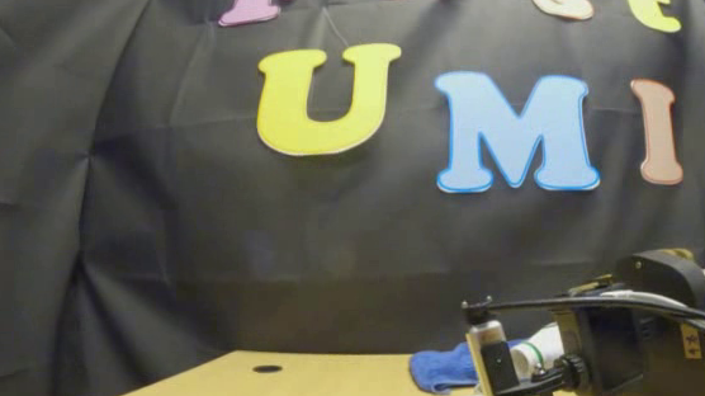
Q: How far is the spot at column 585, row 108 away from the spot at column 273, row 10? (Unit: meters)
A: about 0.937 meters
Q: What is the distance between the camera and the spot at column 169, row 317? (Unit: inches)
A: about 35.5 inches
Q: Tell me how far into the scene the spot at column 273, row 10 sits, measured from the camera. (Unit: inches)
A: about 42.5 inches
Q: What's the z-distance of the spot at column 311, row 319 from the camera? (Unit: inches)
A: about 34.1 inches
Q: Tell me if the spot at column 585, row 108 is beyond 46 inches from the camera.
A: no
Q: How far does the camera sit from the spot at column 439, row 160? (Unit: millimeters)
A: about 874 millimeters
